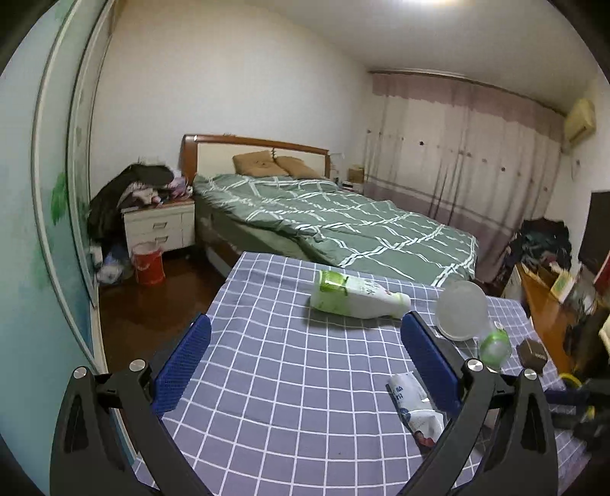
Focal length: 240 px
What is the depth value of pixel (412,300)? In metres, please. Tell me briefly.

The estimated depth of pixel (412,300) from the camera is 0.378 metres.

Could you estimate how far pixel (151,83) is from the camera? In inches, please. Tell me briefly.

From the viewpoint of this photo, pixel (151,83) is 50.3 inches away.

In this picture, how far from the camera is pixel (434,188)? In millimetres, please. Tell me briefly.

The distance between the lens and pixel (434,188) is 2642 millimetres.

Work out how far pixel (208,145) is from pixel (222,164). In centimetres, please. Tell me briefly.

Between pixel (208,145) and pixel (222,164), the distance is 23.4 centimetres.

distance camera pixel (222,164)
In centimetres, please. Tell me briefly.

The range from the camera to pixel (222,164) is 202.8 centimetres.

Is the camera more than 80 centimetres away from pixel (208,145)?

Yes.

